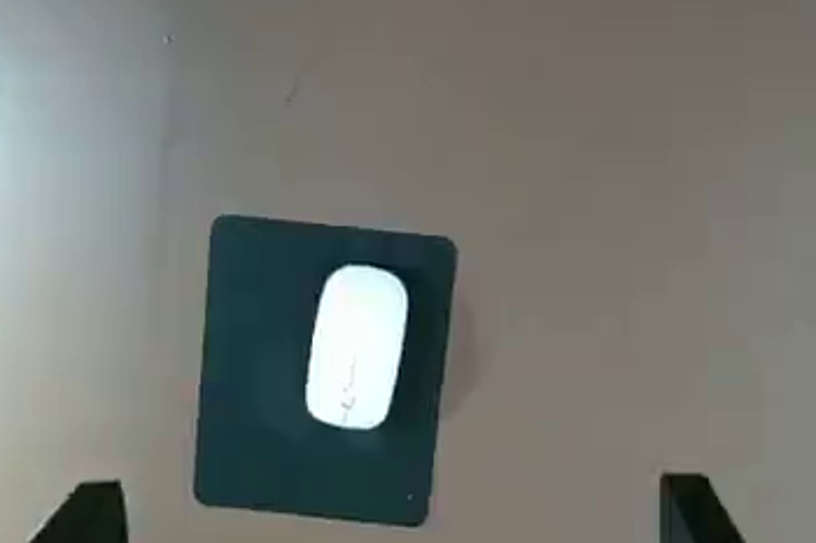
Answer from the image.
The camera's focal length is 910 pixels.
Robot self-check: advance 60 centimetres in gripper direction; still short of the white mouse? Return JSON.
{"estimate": false}
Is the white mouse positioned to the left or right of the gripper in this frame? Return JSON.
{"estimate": "left"}
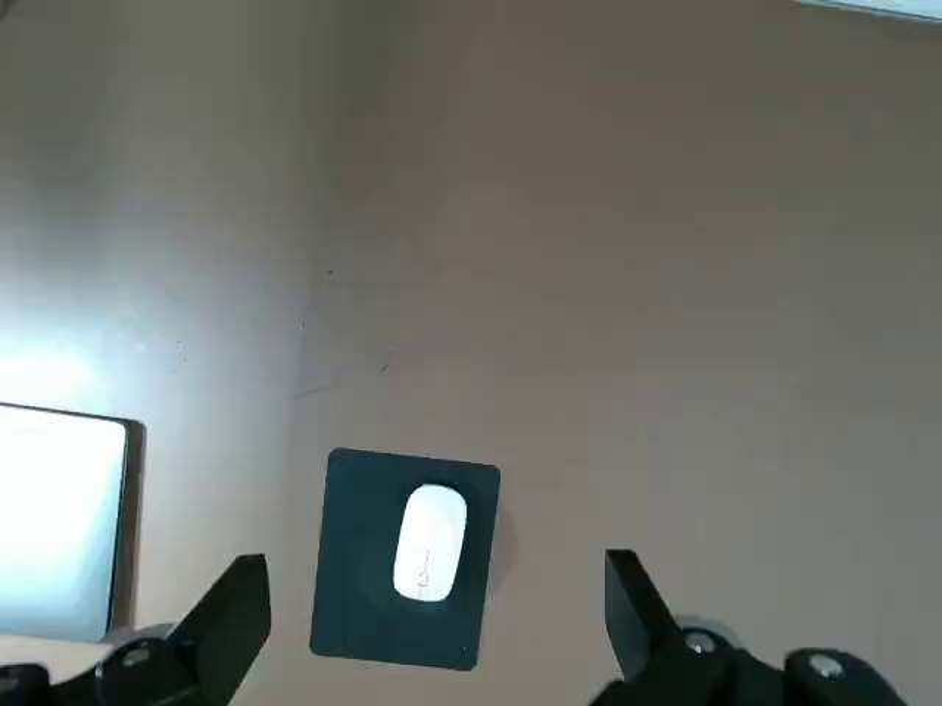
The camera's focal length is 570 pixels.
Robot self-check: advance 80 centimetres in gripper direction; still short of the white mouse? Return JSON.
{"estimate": false}
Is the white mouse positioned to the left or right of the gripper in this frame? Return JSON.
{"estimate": "left"}
